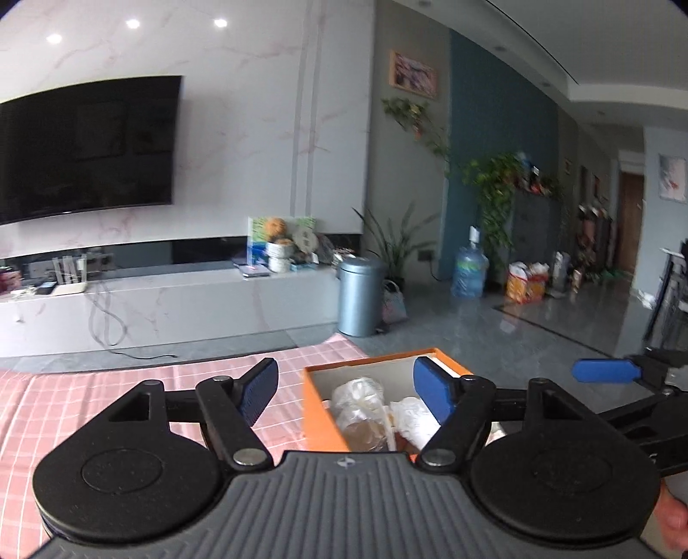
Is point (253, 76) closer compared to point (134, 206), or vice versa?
point (134, 206)

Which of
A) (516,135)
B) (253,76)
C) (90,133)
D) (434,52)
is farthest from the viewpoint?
(516,135)

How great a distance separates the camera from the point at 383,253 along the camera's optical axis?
6.800 feet

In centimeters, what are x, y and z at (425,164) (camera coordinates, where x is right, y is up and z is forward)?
(59.9, 92.4, 220.6)

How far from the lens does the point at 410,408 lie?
0.378 meters

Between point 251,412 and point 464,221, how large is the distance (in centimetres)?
265.0

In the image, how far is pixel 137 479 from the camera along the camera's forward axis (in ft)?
0.143

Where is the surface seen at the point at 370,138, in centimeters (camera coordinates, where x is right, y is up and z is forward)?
(16.9, 99.3, 195.4)

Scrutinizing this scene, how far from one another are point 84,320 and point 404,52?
8.739ft

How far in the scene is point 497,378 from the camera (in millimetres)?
1291

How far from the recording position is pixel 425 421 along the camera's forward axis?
1.112ft

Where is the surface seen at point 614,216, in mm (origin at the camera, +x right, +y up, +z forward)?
(4548, 1225, 3873)

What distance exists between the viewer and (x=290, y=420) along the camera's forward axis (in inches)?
17.61

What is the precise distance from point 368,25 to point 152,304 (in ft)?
7.330

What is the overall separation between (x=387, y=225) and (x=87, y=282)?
1.923 meters

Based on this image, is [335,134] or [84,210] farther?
[335,134]

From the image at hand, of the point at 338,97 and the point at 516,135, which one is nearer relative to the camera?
the point at 338,97

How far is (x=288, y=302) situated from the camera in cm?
169.5

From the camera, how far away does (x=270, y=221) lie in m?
1.718

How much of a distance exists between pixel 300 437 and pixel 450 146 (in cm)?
244.0

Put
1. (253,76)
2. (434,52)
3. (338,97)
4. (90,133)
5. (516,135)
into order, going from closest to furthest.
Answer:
1. (90,133)
2. (253,76)
3. (338,97)
4. (434,52)
5. (516,135)

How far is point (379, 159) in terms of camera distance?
2.023 m

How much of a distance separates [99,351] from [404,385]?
1.556 m
